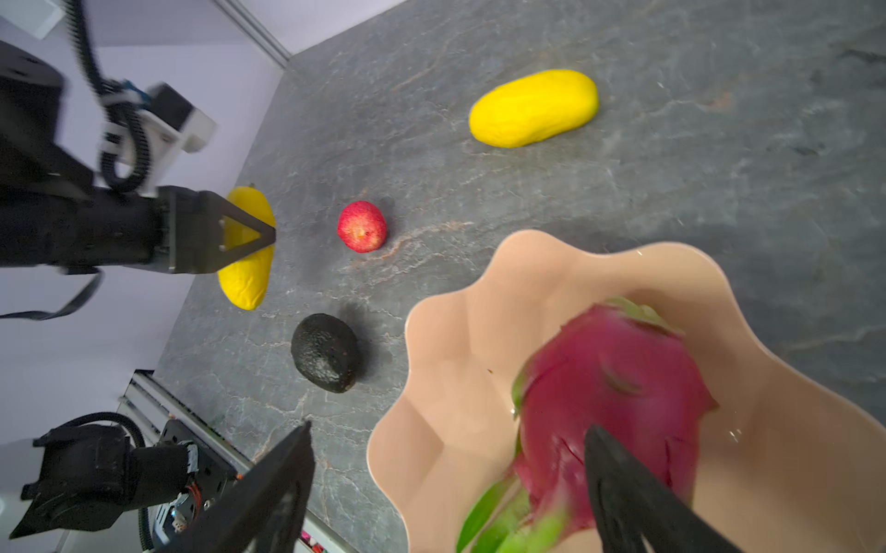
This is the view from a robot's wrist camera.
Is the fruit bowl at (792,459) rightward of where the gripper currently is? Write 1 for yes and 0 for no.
1
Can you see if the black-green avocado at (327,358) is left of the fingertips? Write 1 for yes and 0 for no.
1
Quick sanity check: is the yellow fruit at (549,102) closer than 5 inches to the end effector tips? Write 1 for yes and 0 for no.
0
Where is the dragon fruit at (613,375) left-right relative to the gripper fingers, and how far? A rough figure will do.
8 centimetres right, roughly.
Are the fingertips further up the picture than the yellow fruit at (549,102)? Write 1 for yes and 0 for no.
0.
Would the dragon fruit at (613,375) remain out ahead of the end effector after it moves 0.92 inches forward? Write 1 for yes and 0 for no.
1
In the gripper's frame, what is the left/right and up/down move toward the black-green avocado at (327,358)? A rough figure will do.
Shift 11 centimetres left and 12 centimetres down.
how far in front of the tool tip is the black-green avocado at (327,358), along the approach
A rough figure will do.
Roughly 17 centimetres ahead of the tips.
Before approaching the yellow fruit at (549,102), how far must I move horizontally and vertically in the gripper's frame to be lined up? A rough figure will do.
You'd move 9 centimetres right and 9 centimetres up.
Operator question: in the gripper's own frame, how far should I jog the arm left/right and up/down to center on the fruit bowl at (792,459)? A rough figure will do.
It's 16 centimetres right and 5 centimetres down in the gripper's frame.
